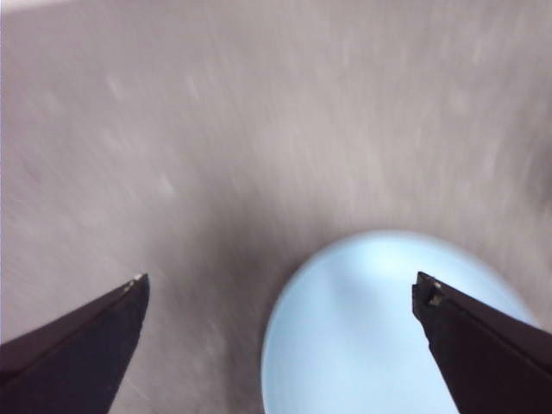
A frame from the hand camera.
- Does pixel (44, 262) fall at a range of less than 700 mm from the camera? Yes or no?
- yes
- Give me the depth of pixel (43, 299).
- 310 mm
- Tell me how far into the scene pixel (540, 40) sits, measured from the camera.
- 469 mm
